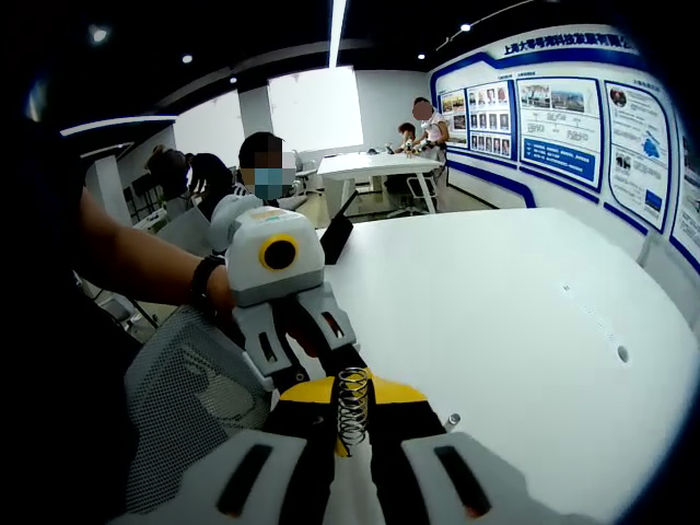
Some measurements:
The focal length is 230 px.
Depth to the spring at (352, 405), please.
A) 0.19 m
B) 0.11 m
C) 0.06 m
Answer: B) 0.11 m
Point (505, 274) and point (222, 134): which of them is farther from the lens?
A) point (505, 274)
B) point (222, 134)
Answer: B) point (222, 134)
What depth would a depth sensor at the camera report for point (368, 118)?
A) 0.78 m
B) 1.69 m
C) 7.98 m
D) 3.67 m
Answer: D) 3.67 m
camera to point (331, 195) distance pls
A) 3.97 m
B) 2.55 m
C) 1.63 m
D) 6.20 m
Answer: B) 2.55 m
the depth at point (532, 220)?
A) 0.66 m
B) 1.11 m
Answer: A) 0.66 m
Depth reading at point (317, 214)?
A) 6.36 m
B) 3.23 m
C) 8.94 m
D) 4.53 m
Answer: B) 3.23 m
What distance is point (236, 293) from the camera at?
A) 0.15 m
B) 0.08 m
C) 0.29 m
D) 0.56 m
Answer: A) 0.15 m
